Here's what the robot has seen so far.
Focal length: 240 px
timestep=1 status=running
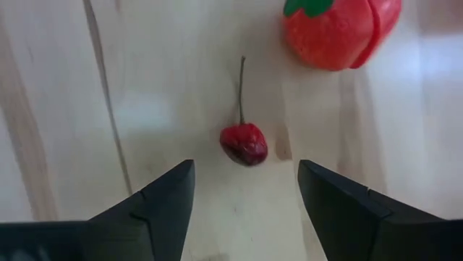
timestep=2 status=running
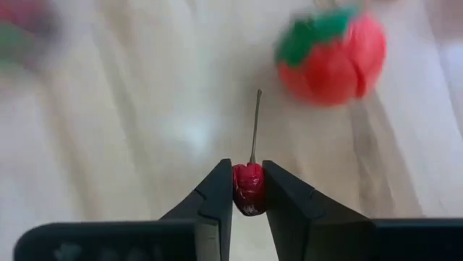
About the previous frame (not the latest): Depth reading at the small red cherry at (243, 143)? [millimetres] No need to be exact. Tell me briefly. 110 millimetres.
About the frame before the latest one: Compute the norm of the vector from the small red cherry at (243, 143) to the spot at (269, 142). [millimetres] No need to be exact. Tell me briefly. approx 24 millimetres
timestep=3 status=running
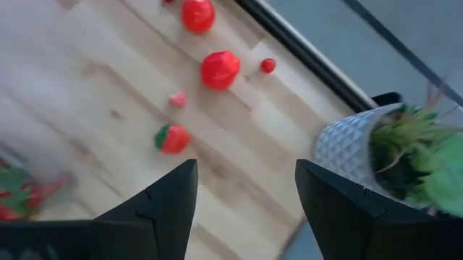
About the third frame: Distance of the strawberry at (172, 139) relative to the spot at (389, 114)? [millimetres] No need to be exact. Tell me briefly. Around 278 millimetres.
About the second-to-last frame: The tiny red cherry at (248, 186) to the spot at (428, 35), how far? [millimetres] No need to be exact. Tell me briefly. About 127 millimetres.
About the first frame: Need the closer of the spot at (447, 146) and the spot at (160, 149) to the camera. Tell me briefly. Going with the spot at (160, 149).
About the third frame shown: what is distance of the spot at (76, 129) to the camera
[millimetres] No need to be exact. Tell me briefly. About 340 millimetres.
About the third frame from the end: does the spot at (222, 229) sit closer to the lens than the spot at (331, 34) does No
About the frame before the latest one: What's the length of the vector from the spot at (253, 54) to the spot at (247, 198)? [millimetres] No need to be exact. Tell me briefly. Somewhere around 77 millimetres.
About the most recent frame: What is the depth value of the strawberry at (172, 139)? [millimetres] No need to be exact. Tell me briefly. The camera is 322 millimetres from the strawberry at (172, 139).
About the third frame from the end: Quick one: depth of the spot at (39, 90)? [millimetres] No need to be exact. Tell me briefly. About 106 millimetres from the camera.
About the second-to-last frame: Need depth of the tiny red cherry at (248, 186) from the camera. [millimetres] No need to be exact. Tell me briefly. Around 93 millimetres.
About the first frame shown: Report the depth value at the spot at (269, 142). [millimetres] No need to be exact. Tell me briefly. Maybe 128 millimetres.
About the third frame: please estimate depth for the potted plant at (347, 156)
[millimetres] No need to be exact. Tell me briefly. The potted plant at (347, 156) sits about 307 millimetres away.
